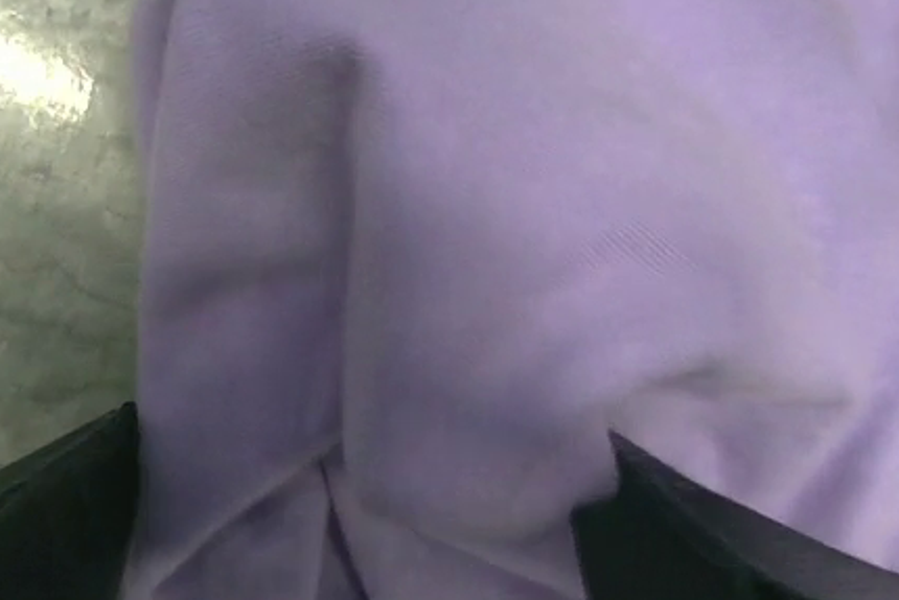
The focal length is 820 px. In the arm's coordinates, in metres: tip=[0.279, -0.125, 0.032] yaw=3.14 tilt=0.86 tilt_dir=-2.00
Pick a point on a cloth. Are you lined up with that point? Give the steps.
Cloth: at (642, 132)
Spot straight below the gripper: (353, 432)
Offset right in the picture ≈ 0.041 m
Offset up in the picture ≈ 0.053 m
Picture right, in the arm's axes = (cos(yaw), sin(yaw)) = (cos(3.14), sin(3.14)) = (-1.000, 0.002)
Picture up, in the arm's axes = (-sin(yaw), cos(yaw)) = (-0.002, -1.000)
Move = offset right × picture right + offset up × picture up = 0.041 × (-1.000, 0.002) + 0.053 × (-0.002, -1.000) = (-0.041, -0.053) m
Goal = tip + move = (0.279, -0.125) + (-0.041, -0.053) = (0.238, -0.178) m
Length of the move = √((-0.041)² + (-0.053)²) = 0.067 m
Lined up (within 0.02 m)? 0.067 ≥ 0.02, so no
